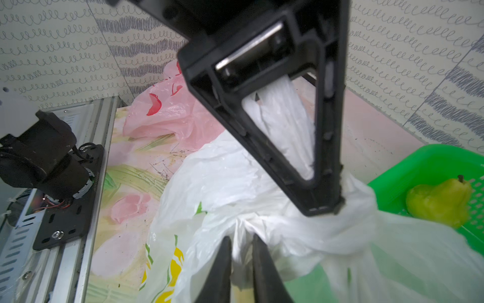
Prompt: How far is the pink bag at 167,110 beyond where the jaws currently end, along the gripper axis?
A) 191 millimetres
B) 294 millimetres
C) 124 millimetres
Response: B)

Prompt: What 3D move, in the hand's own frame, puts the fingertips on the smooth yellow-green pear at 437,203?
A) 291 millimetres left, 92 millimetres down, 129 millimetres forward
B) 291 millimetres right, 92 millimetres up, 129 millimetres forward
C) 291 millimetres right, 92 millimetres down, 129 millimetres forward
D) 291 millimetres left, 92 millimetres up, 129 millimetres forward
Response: C)

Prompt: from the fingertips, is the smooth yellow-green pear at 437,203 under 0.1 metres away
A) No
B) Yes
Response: A)

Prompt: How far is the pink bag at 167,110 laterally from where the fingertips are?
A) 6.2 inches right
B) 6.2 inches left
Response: B)

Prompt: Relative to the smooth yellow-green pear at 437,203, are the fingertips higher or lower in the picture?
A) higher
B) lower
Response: B)

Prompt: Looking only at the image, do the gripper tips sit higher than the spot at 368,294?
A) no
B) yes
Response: B)

